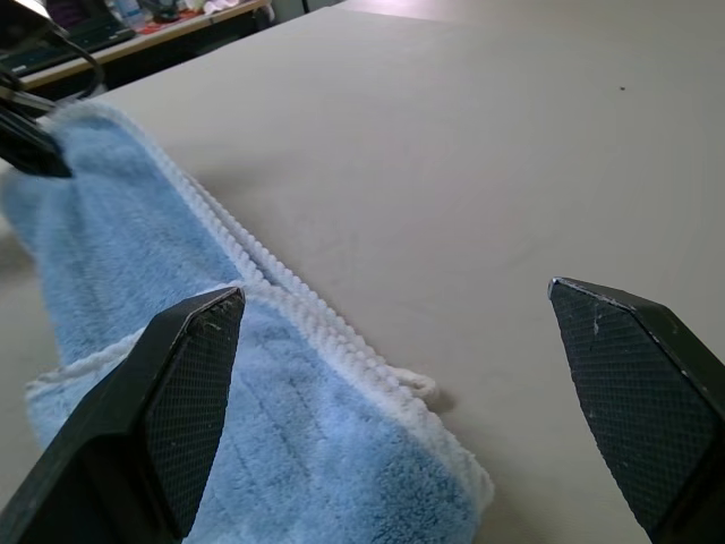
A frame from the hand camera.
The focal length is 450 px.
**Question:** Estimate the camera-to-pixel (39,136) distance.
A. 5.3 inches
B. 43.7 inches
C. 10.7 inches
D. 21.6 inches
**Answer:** C

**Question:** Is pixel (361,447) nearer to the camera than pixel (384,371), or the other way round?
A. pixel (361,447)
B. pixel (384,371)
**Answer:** A

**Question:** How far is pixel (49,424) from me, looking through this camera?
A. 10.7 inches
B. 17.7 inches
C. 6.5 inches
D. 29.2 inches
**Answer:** C

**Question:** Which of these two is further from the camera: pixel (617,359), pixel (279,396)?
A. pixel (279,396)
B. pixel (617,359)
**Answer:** A

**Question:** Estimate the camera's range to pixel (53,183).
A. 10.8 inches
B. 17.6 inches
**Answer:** A

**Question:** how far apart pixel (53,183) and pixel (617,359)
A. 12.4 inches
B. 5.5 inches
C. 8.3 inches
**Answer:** A

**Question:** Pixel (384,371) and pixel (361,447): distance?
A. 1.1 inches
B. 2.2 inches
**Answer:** A

